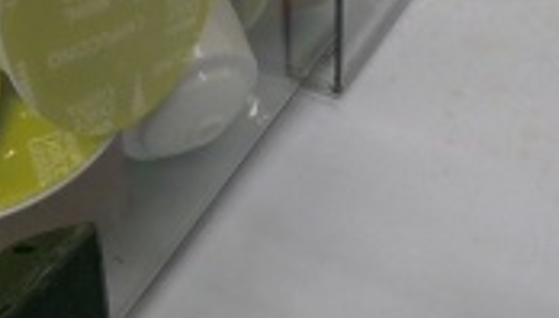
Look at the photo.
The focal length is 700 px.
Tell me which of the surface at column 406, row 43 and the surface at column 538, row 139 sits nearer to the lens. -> The surface at column 538, row 139
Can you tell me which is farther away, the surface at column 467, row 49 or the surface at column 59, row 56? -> The surface at column 467, row 49
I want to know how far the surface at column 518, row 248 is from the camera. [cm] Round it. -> About 16 cm
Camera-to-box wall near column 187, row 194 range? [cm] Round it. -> About 17 cm
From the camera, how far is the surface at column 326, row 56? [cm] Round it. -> About 19 cm
